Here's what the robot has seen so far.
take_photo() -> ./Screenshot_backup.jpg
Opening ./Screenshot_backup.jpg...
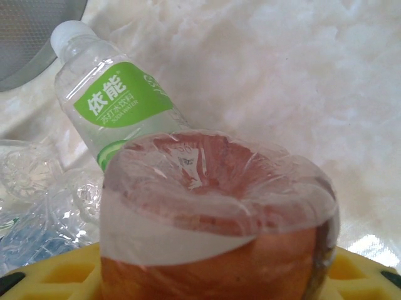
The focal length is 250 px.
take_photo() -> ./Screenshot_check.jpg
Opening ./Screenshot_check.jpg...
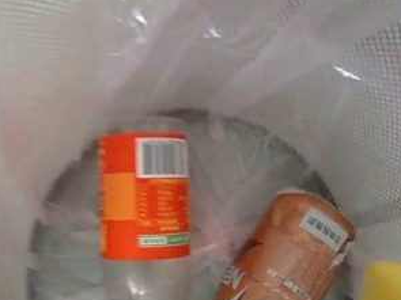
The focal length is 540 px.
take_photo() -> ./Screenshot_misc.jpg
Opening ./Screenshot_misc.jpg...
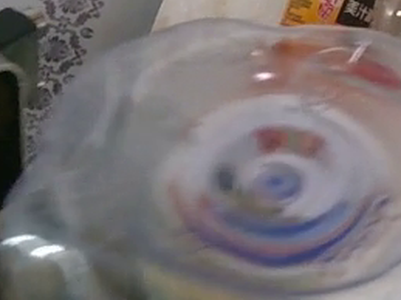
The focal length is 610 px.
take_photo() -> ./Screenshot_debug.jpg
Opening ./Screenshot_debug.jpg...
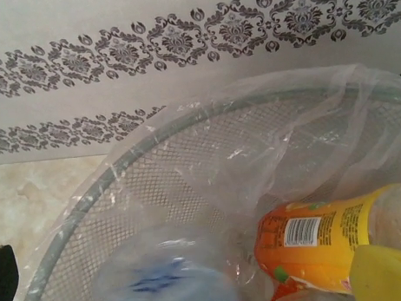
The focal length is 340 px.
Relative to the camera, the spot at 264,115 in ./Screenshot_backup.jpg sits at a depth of 0.173 m.
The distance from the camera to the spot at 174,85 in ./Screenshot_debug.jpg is 0.392 m.
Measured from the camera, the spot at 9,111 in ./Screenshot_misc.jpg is 0.140 m away.
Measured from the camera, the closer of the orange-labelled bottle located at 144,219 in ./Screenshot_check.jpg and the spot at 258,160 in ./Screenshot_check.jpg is the orange-labelled bottle located at 144,219 in ./Screenshot_check.jpg.
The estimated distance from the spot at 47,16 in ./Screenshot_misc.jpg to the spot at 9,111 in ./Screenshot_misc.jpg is 0.575 m.
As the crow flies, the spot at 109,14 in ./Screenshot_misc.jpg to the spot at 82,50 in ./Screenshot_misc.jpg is 0.050 m.
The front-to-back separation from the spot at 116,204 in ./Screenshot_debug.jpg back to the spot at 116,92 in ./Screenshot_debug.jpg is 0.214 m.
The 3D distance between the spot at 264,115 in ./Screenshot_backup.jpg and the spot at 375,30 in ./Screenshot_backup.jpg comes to 0.088 m.
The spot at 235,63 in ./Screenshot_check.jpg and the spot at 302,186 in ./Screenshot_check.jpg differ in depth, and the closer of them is the spot at 235,63 in ./Screenshot_check.jpg.
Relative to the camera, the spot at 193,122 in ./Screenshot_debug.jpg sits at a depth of 0.193 m.
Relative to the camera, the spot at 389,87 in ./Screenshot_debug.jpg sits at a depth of 0.162 m.
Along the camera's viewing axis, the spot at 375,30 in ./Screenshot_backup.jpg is 0.158 m out.
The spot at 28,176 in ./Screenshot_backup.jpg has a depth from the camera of 0.191 m.
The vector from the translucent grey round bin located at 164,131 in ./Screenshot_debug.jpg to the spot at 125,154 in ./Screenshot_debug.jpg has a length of 0.025 m.
